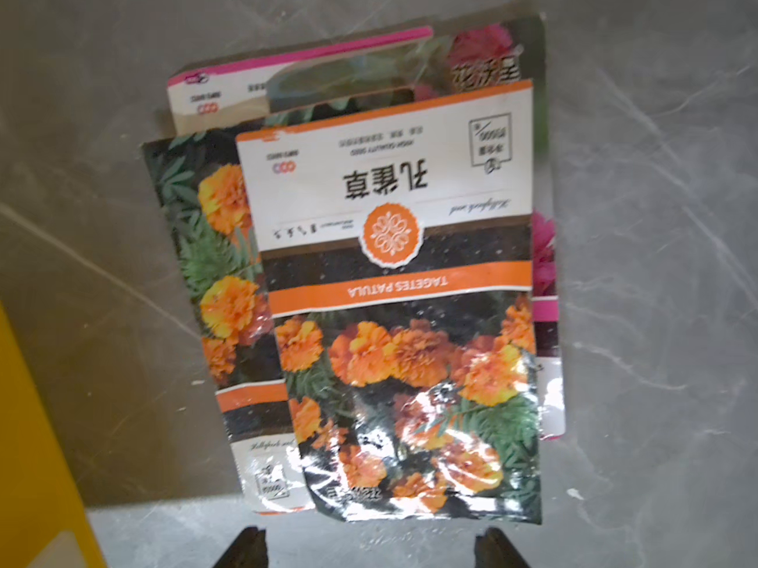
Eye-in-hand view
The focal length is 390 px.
Operator: Do you have the top bag in sight? (yes/no)
Robot: yes
